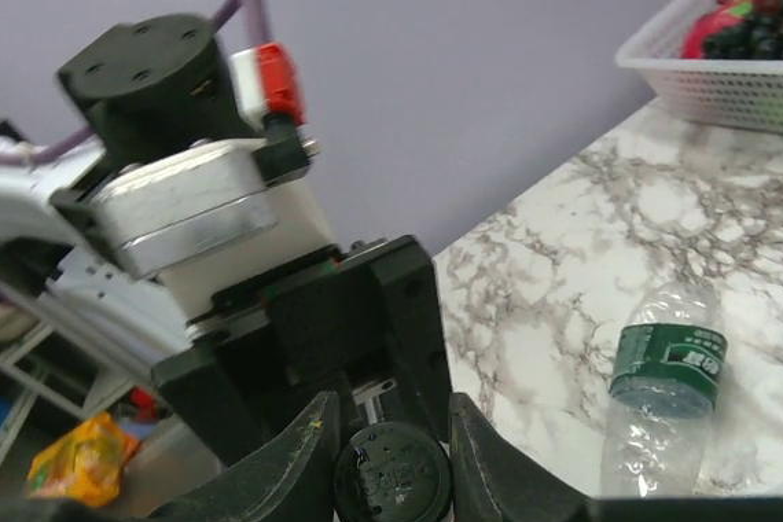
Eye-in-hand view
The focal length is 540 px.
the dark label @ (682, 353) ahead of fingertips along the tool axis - 15.3 centimeters.
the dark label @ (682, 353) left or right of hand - Right.
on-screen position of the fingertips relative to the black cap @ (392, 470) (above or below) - Above.
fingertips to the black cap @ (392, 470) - 2.5 centimeters.
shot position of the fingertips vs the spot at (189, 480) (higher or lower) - Higher.
